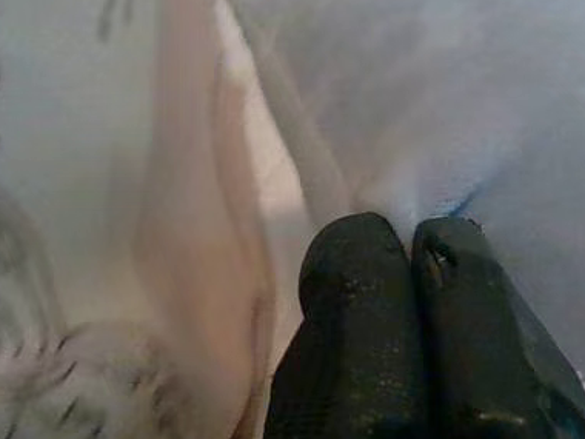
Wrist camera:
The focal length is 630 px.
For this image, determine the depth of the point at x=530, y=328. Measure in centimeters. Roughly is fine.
Its depth is about 7 centimeters.
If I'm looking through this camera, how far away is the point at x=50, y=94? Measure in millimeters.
Roughly 283 millimeters from the viewpoint.
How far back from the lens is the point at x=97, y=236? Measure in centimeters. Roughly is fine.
Its depth is about 26 centimeters.
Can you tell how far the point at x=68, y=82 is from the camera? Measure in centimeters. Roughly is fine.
About 31 centimeters.
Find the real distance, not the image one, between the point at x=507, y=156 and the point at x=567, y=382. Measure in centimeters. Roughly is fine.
About 6 centimeters, straight-line.
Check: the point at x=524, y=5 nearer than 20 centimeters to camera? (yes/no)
yes
